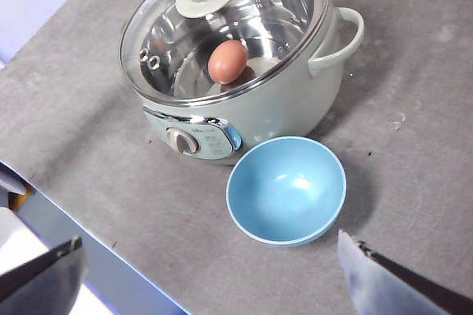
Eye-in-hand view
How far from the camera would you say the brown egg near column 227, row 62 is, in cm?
Around 43.9 centimetres.

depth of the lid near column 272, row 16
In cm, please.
Somewhere near 45.1 centimetres.

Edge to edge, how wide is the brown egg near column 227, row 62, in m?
Around 0.046 metres across.

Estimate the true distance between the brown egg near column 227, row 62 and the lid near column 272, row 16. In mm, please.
About 82 millimetres.

